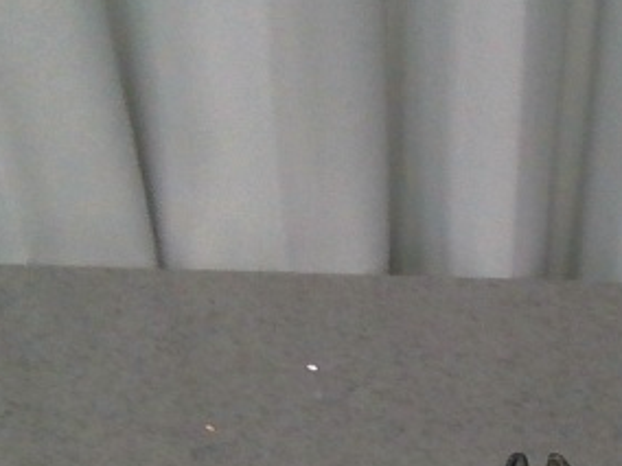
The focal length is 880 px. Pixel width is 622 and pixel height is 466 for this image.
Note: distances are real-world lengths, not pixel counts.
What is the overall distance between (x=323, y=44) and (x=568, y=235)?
9.54 inches

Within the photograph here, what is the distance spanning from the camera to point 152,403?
552mm

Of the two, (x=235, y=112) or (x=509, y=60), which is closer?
(x=509, y=60)

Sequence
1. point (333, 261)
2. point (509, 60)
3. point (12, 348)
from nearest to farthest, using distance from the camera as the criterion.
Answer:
point (509, 60) → point (12, 348) → point (333, 261)

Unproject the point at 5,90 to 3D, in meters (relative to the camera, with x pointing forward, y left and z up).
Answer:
(0.615, 0.198, 0.093)

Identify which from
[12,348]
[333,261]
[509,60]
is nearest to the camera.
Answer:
[509,60]

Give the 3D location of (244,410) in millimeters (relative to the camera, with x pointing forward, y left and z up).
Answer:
(539, 40, -109)

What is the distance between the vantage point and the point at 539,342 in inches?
22.66

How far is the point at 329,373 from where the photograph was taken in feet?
1.84

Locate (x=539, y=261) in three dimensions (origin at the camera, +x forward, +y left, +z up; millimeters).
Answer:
(662, -178, -22)

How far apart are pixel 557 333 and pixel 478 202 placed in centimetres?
11.6

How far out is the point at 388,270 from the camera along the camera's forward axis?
0.69m

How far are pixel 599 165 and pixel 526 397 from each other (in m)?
0.20

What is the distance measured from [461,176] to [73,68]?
0.893 ft

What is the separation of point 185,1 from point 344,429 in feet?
0.96

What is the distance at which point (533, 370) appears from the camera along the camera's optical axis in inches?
21.54

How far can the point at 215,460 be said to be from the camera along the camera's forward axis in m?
0.50

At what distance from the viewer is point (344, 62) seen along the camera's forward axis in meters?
0.59

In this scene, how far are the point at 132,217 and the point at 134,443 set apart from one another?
204mm

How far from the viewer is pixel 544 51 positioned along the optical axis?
1.890 ft

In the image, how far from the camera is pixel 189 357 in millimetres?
589

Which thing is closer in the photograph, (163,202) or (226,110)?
(226,110)

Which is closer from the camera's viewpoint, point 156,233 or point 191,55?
point 191,55
